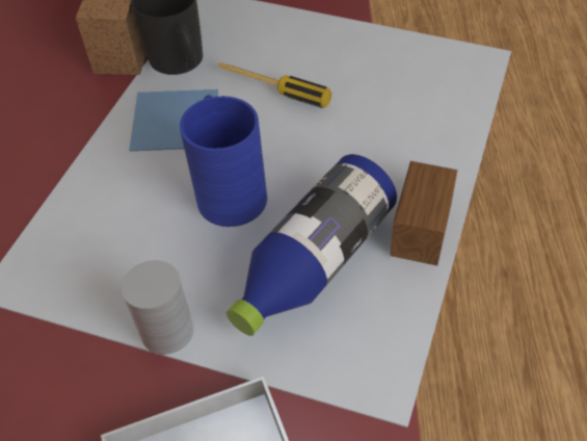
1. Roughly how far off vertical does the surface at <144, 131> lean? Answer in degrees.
90
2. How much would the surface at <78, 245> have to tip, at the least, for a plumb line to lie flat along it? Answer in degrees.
90
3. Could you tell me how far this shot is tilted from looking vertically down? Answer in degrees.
39
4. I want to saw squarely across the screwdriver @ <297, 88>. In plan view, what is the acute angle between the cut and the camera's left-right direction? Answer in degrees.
60
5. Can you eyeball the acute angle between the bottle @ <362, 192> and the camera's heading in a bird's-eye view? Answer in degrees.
40
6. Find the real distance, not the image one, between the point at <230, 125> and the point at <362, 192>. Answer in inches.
5.8
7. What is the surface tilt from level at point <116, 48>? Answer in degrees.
90
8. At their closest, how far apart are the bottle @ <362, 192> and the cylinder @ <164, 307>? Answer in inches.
1.3
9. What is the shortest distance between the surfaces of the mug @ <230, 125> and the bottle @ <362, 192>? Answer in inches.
1.8
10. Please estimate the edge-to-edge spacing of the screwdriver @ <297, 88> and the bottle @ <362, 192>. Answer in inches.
4.6
